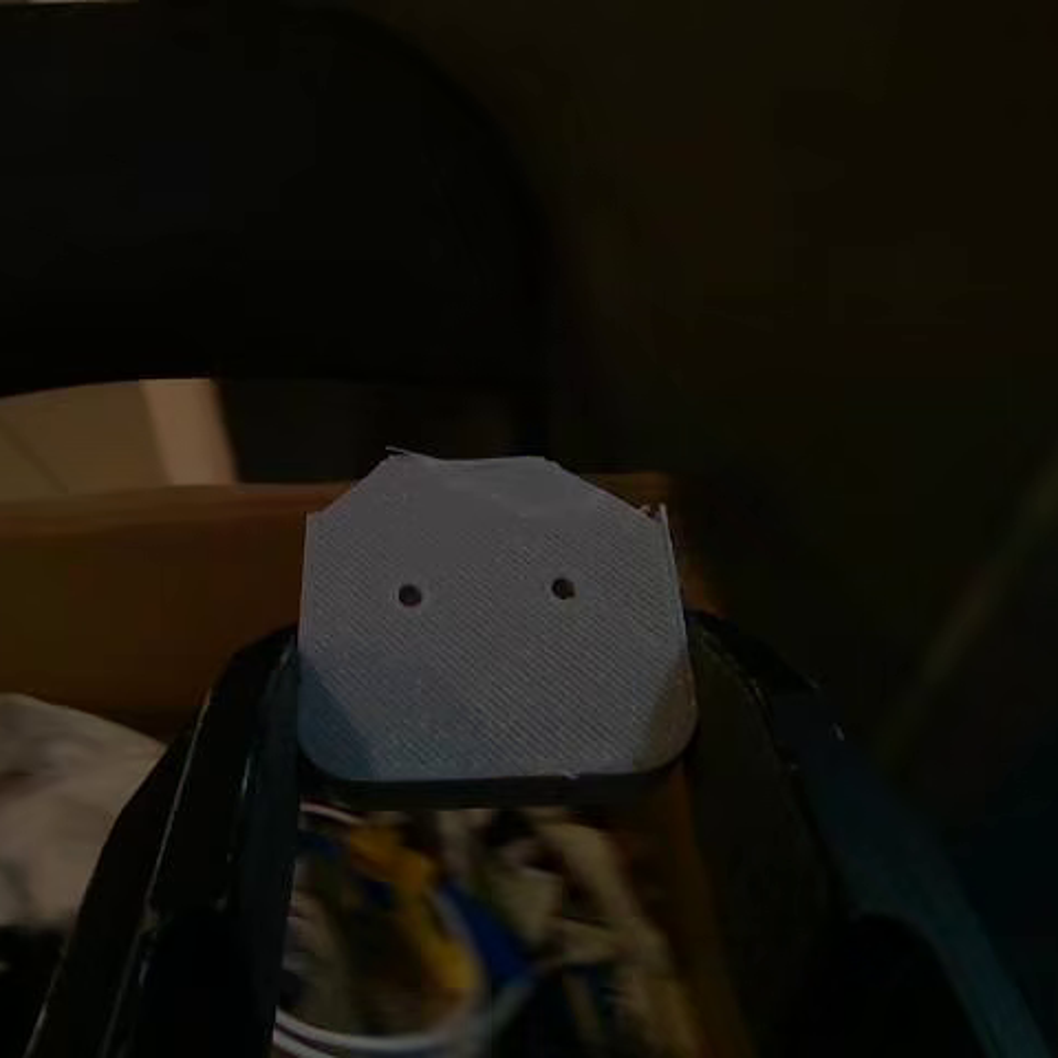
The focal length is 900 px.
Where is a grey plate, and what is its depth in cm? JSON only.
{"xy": [494, 618], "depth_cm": 10.7}
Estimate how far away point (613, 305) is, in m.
0.463
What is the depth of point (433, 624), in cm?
10.7
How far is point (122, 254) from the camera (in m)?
0.435
